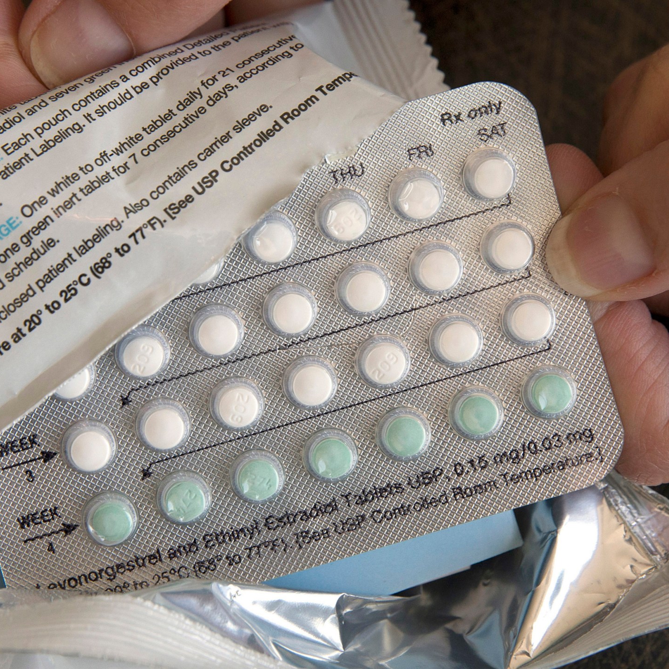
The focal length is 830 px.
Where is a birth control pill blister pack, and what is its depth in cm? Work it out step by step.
Position in the image: (325, 379)
Opposite edges: (1, 564), (558, 212)
Size in the image = sqrt((558 - 1)**2 + (564 - 212)**2) = 659 px
Physical size ~ 10.1 cm
Distance from the camera = focal length * physical size / size in the image = 830 * 10.1 / 659 = 12.7 cm
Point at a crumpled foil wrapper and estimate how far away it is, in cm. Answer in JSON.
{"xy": [434, 624], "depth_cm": 14.1}
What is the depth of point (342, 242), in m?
0.13
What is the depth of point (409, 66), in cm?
15.4
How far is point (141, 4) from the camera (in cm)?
12.9
